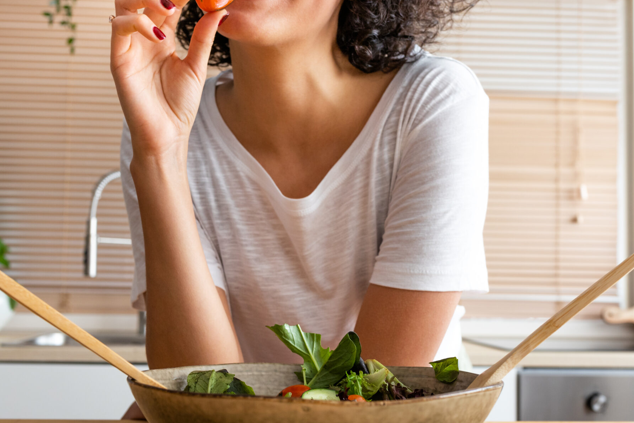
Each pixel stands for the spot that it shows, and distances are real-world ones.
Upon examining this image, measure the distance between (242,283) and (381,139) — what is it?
0.34m

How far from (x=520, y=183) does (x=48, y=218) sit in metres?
1.82

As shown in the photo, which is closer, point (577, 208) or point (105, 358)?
point (105, 358)

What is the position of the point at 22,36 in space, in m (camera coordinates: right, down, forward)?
(-1.12, -0.67, 2.66)

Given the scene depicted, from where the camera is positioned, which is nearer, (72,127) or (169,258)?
(169,258)

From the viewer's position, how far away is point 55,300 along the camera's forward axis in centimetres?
261

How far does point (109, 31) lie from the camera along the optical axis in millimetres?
2860

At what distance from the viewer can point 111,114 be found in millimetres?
2684

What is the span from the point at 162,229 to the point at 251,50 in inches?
14.8

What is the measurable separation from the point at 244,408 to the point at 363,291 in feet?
2.37

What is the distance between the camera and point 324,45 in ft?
3.89

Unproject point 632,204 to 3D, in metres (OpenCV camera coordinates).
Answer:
(1.25, -0.02, 2.79)

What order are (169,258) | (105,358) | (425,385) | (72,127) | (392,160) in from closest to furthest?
(105,358) → (425,385) → (169,258) → (392,160) → (72,127)

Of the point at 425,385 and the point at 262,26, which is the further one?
the point at 262,26

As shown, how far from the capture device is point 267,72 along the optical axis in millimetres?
1150

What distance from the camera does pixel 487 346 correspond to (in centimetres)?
217

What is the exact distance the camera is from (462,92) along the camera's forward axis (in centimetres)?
108

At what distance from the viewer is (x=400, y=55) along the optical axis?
1216mm

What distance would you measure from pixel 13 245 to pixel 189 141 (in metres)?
1.67

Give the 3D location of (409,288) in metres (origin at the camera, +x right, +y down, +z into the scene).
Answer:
(0.13, 0.11, 0.96)

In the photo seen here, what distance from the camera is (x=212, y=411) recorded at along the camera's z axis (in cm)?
45

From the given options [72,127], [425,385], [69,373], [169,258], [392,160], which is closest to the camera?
[425,385]

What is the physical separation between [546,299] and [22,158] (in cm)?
209
